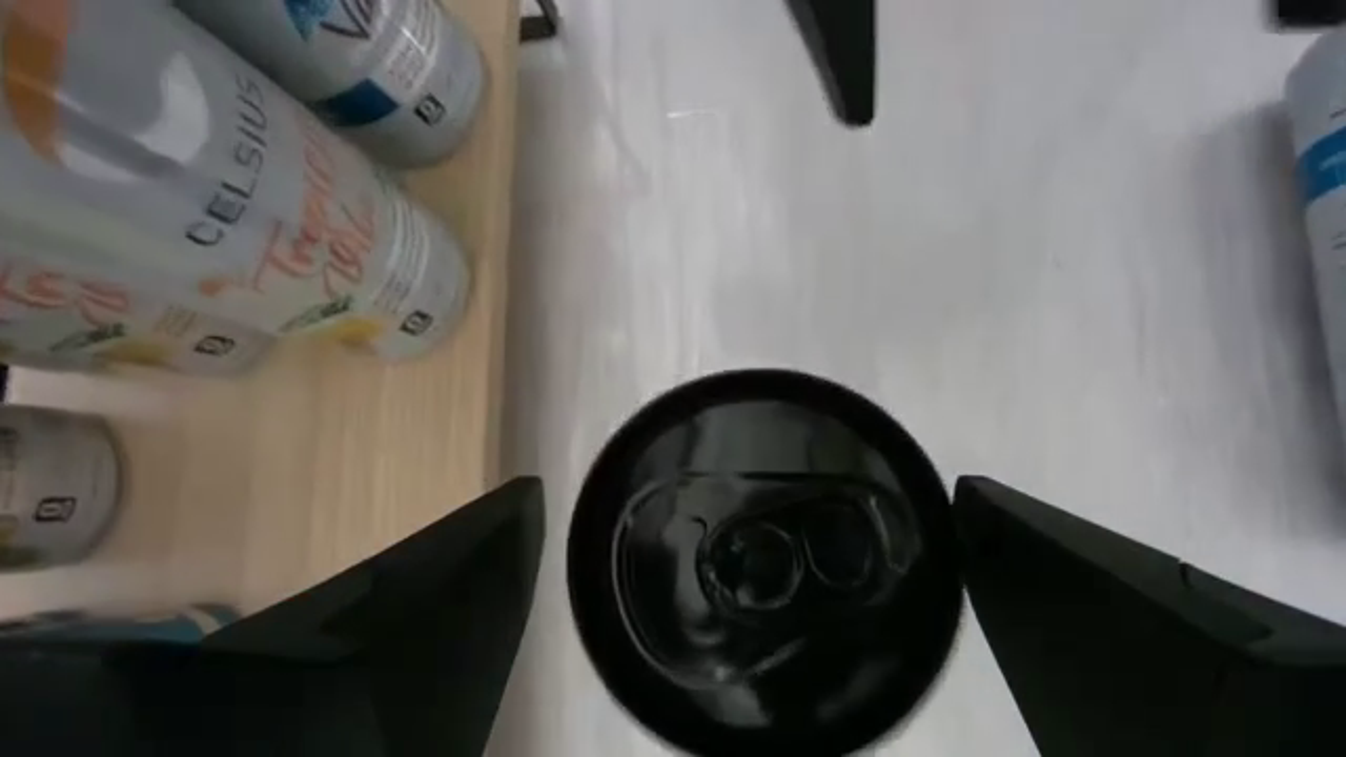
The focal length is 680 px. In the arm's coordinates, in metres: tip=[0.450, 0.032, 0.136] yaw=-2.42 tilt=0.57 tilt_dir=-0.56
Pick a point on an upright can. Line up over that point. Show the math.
Upright can: pixel (762, 560)
Spot straight below the gripper: (742, 503)
Gap right in the picture ≈ 0.005 m
Gap up in the picture ≈ -0.008 m
Picture right, in the arm's axes = (cos(yaw), sin(yaw)) = (cos(-2.42), sin(-2.42)) = (-0.751, -0.661)
Picture up, in the arm's axes = (-sin(yaw), cos(yaw)) = (0.661, -0.751)
Move = gap right · picture right + gap up · picture up = 0.005 · (-0.751, -0.661) + (-0.008) · (0.661, -0.751) = (-0.009, 0.003) m
Target = tip + move = (0.450, 0.032) + (-0.009, 0.003) = (0.441, 0.035) m
Length of the move = √((-0.009)² + 0.003²) = 0.009 m
Already lined up (within 0.02 m)? 0.009 < 0.02, so yes
